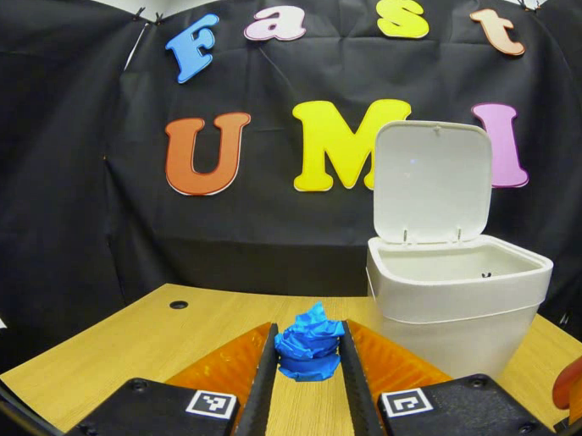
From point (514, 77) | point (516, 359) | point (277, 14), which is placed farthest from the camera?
point (277, 14)

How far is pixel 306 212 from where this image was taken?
70.4 cm

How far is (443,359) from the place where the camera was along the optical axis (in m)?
0.195

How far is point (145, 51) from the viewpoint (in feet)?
2.575

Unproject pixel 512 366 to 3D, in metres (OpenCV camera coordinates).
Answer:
(0.393, 0.315, 0.292)

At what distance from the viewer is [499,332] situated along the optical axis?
0.177 meters

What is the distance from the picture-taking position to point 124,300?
0.820 metres

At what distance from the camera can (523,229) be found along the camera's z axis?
0.593 meters

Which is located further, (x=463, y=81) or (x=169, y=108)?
(x=169, y=108)

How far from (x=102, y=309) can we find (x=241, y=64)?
41.63 inches

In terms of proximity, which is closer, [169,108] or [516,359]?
[516,359]

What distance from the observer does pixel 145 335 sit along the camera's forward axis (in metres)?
0.477

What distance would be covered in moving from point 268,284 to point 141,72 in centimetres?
98.7

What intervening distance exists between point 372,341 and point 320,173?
2.054 feet

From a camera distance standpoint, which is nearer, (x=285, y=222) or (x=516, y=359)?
(x=516, y=359)

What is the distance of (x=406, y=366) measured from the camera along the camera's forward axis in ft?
0.276

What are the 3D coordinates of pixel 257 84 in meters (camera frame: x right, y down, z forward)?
(-0.110, -0.468, 0.741)

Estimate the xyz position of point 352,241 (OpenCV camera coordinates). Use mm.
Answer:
(155, 68, 667)

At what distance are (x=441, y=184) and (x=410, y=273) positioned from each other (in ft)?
0.505

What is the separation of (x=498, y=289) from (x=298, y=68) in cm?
81.6

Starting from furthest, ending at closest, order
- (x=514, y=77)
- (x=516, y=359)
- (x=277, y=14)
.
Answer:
(x=277, y=14) > (x=514, y=77) > (x=516, y=359)

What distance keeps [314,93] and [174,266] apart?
73.0 cm

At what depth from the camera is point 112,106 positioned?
0.759m
